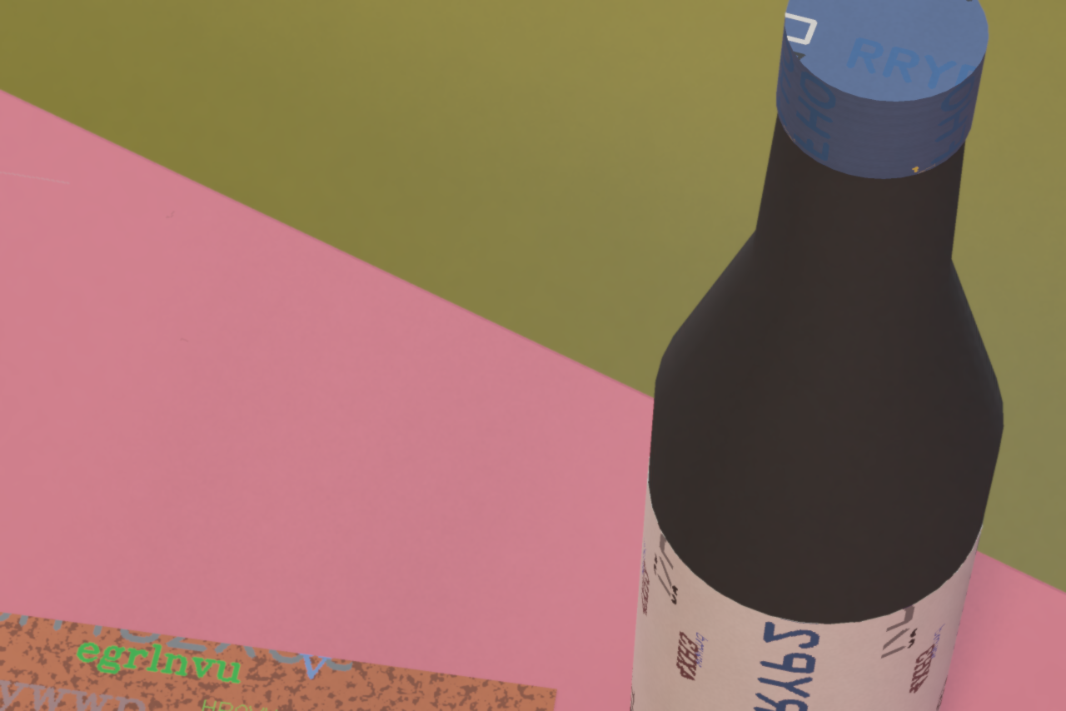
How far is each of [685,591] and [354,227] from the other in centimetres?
102.4

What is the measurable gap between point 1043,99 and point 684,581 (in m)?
1.116

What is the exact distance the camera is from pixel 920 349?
0.486 meters

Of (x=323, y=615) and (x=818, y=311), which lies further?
(x=323, y=615)

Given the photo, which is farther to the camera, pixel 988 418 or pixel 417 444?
pixel 417 444

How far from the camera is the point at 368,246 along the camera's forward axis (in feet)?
5.048

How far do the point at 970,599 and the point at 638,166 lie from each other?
925 mm

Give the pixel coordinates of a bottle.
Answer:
(829,395)

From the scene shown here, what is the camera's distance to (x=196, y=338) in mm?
703

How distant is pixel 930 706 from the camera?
1.861 ft

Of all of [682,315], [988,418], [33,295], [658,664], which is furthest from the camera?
[682,315]

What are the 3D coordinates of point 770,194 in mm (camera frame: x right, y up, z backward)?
(37, 25, -473)

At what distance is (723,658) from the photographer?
0.539 metres

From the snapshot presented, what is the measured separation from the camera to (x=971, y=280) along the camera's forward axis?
1.531 meters

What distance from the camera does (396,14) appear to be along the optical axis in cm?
163.8

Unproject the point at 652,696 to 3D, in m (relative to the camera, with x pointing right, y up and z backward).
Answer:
(0.023, -0.064, -0.573)

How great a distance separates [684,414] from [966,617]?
0.563ft

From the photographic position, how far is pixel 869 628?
52.4 centimetres
